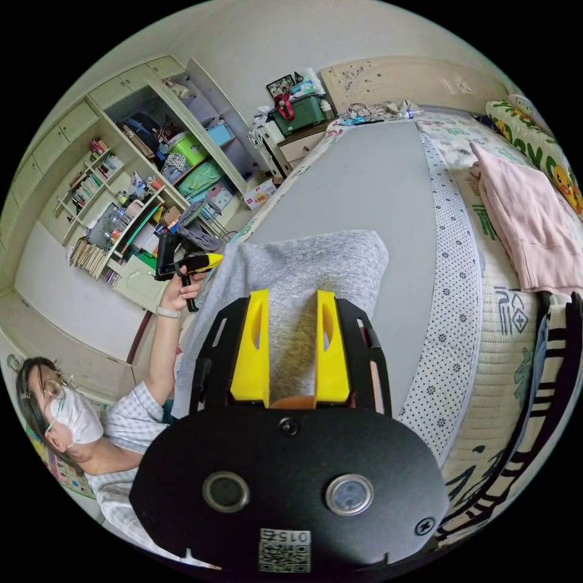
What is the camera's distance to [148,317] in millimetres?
1979

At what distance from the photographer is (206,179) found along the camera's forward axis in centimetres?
184.2

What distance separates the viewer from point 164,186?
4.758 ft

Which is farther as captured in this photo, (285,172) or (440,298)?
(285,172)

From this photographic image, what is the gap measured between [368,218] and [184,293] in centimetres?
45.7

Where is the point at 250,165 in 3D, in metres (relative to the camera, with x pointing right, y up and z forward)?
(-0.678, 2.188, 2.408)

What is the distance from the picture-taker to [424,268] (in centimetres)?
20.8

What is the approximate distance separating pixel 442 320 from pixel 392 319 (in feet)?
0.229

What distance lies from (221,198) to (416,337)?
2721 millimetres

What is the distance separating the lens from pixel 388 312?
0.681 feet

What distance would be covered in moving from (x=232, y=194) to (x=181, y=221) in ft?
3.792

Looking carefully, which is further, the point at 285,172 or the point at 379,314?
the point at 285,172

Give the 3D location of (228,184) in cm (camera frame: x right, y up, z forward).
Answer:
(-93.6, 163.2, 218.0)

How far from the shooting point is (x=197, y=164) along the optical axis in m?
1.723

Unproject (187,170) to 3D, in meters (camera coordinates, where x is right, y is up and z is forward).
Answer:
(-1.328, 1.587, 1.629)

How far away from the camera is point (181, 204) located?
1.723 m

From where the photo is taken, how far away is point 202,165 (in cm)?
174.7

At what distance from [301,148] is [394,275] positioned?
73.48 inches

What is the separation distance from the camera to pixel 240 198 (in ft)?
7.646

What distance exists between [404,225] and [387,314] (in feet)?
0.587
